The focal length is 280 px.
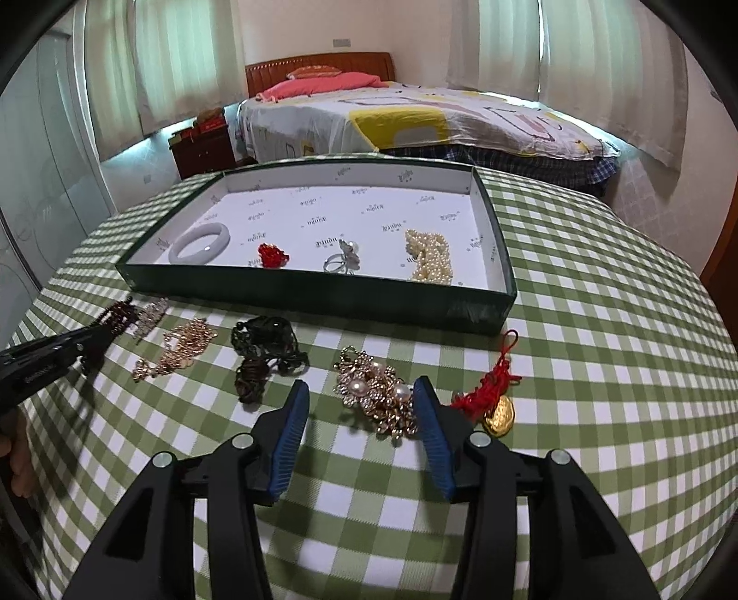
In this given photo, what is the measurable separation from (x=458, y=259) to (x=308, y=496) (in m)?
0.187

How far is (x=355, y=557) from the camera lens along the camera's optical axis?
85mm

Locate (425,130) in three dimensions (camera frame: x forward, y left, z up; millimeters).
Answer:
(470, -135, 376)

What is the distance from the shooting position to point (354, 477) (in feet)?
0.364

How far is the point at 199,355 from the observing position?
0.530ft

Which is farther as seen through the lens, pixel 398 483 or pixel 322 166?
pixel 322 166

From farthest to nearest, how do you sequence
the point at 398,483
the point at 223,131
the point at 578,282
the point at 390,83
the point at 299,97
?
the point at 390,83 → the point at 223,131 → the point at 299,97 → the point at 578,282 → the point at 398,483

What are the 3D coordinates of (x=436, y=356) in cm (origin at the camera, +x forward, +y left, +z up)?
(15.1, -4.3, -2.2)

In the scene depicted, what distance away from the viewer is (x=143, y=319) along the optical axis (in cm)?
18.6

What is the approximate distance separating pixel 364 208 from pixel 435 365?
0.183 m

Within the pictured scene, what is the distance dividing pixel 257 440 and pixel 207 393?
9.0cm

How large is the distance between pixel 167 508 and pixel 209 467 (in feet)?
0.061

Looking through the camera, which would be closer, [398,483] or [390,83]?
[398,483]

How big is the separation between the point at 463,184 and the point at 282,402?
0.284m

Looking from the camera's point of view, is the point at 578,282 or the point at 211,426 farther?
the point at 578,282

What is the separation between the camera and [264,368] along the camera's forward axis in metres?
0.145

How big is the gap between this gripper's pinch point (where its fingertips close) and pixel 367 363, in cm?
1.7

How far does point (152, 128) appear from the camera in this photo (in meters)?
1.360

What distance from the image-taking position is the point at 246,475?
62 millimetres

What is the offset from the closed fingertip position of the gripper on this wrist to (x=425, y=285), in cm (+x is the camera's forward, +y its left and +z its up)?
(0.9, -3.2, 5.2)

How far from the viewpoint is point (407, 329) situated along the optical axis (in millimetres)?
165

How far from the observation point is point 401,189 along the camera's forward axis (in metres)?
0.296

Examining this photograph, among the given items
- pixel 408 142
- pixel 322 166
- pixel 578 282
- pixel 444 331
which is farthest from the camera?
pixel 408 142

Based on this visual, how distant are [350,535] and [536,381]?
124mm

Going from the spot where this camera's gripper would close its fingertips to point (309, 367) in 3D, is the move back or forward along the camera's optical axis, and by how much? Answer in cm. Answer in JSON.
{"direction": "forward", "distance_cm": 2.3}

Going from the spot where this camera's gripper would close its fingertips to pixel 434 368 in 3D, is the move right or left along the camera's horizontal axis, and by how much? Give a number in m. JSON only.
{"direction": "right", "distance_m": 0.039}

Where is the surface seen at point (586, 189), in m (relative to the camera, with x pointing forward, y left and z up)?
(0.861, -1.022, 0.574)
